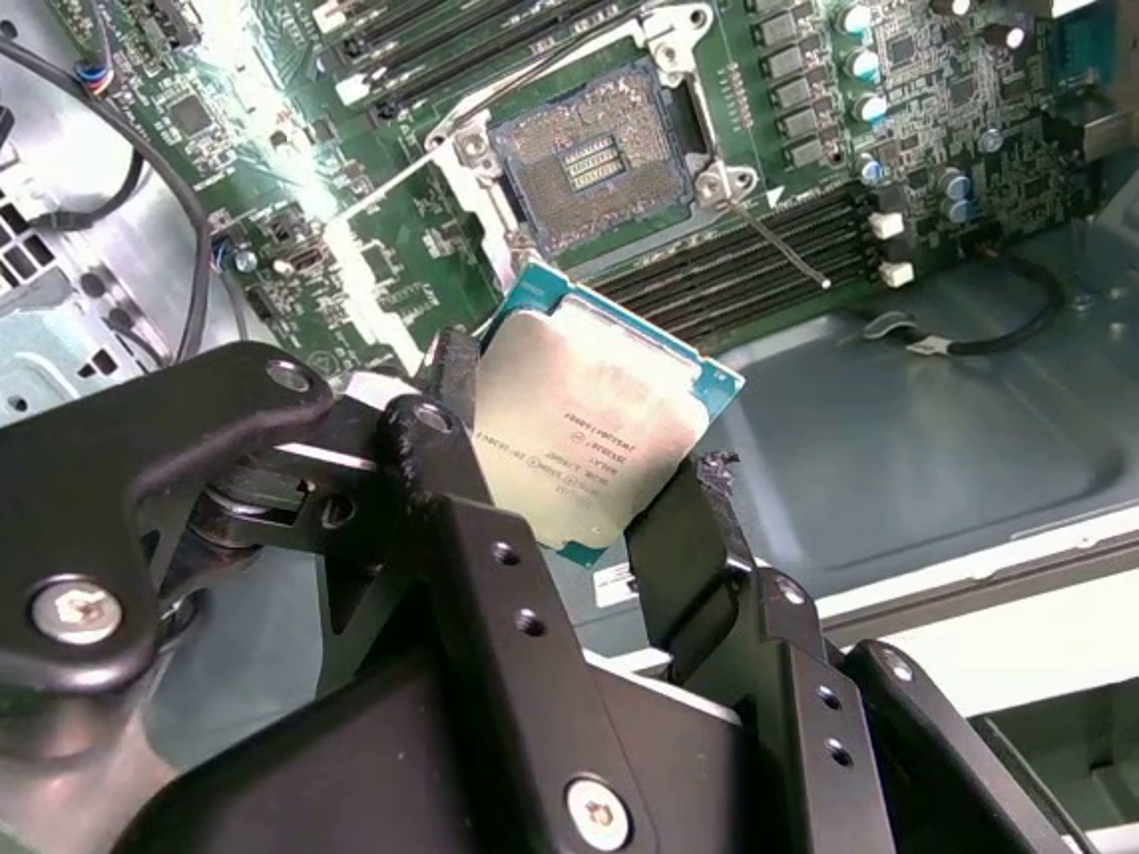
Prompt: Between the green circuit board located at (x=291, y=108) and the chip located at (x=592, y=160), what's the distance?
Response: about 10.6 cm

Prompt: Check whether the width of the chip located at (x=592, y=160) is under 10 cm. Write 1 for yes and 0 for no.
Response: 1

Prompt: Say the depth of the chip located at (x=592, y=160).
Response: about 27.5 cm

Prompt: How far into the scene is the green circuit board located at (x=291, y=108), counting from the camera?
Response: about 27.0 cm

